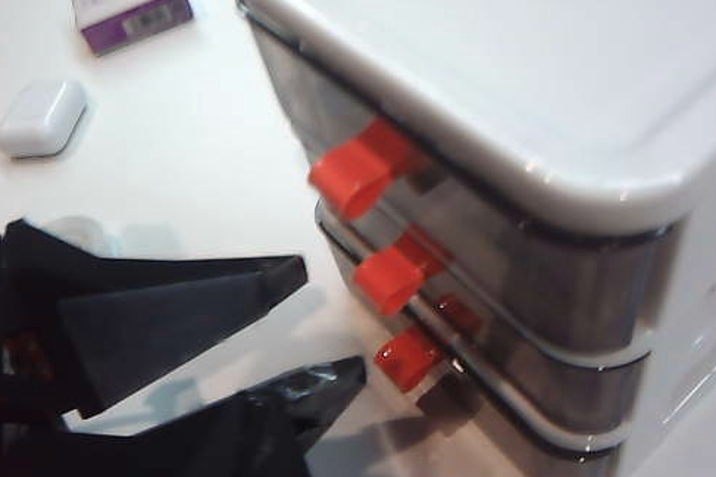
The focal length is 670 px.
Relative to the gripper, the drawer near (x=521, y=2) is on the right.
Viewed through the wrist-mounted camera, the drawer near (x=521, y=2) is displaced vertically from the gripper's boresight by three centimetres up.
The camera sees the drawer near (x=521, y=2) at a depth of fifteen centimetres.
